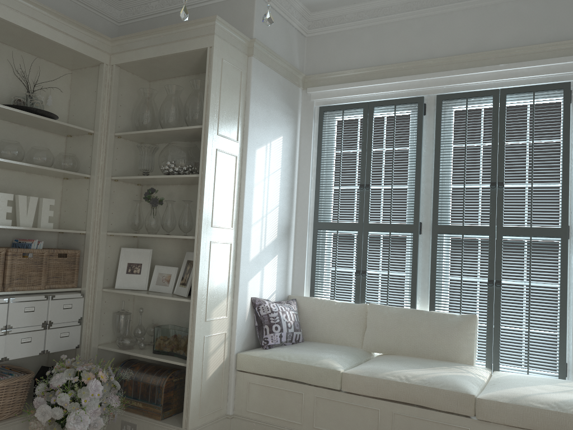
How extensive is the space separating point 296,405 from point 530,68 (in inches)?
108

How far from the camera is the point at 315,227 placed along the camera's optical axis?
406 cm

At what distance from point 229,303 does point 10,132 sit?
6.28 ft

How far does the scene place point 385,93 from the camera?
3.89m

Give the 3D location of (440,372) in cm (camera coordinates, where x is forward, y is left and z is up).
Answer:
(299, -93, -95)

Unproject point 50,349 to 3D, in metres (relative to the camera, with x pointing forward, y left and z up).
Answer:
(3.27, 1.56, -0.88)

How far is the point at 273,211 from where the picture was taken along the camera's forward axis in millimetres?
3853

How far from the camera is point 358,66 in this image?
4023 mm

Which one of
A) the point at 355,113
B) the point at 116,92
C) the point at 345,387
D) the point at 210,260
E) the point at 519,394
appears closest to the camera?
the point at 519,394

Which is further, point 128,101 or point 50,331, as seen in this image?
point 128,101

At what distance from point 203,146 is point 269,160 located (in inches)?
28.3

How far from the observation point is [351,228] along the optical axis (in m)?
3.91

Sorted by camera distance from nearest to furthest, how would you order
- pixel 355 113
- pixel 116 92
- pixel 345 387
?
1. pixel 345 387
2. pixel 116 92
3. pixel 355 113

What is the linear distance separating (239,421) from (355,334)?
102cm

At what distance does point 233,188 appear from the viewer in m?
3.43

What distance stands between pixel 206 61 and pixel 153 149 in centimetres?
81

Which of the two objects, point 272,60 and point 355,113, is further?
point 355,113

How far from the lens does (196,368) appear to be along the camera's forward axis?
311 centimetres

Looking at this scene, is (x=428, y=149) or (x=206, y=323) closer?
(x=206, y=323)

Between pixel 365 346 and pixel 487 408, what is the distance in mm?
1123

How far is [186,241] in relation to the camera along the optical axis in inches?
145

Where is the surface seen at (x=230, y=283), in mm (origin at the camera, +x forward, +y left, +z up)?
(3423, 384, -473)

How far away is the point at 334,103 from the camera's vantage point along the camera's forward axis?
4.11 metres
